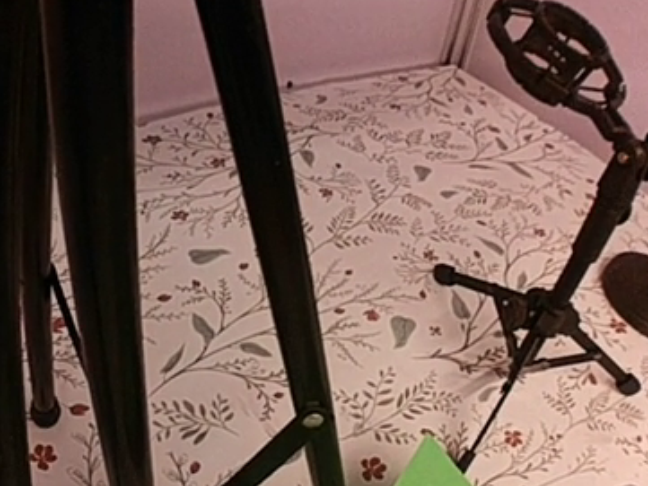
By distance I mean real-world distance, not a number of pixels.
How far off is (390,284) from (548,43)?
229 mm

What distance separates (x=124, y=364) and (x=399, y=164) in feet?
1.611

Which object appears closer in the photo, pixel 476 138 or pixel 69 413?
pixel 69 413

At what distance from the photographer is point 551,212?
61.6cm

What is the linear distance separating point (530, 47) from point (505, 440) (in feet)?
0.818

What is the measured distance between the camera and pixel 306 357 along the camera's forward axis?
17.5 cm

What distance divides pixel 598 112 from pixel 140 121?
1.522 feet

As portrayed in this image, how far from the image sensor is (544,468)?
0.372 meters

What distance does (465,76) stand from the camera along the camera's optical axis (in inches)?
33.96

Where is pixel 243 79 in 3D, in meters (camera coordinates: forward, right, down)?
(0.123, -0.016, -0.034)

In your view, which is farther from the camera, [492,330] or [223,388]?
[492,330]

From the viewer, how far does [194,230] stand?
492 millimetres

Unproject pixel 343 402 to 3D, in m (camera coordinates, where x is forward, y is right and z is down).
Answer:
(0.387, 0.014, 0.103)

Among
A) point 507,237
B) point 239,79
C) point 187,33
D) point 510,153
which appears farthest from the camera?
point 510,153

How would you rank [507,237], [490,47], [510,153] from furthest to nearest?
[490,47] → [510,153] → [507,237]

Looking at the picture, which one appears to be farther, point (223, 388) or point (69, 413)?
point (223, 388)

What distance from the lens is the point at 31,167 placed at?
16.8cm

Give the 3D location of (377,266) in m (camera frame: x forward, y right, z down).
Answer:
(0.497, 0.044, 0.019)

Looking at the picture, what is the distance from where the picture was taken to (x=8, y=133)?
0.304 ft

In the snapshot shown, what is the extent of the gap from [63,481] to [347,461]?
0.169 m

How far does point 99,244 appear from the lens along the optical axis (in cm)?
14.2

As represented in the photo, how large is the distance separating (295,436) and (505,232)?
1.391ft

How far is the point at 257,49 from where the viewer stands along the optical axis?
0.121 m
